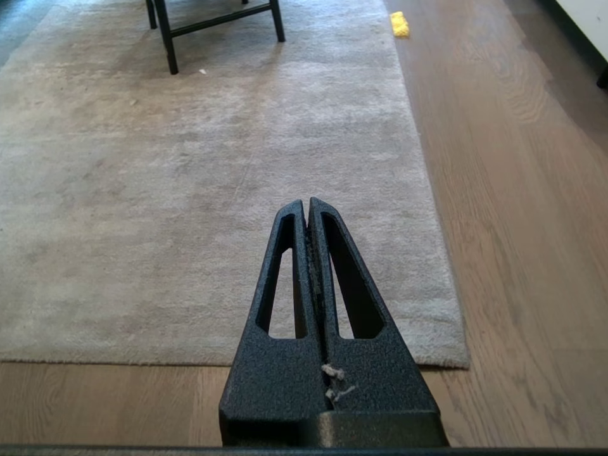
Can you tell me which is farther away, the spot at 18,420 or the spot at 284,188? Answer in a sentence.
The spot at 284,188 is farther.
Depth to the spot at 444,101, please. Answer in a sentence.
It's about 121.4 centimeters away.
I want to know how far the spot at 575,133 is from the camera. Tell me briefly.
Maybe 110.6 centimeters.
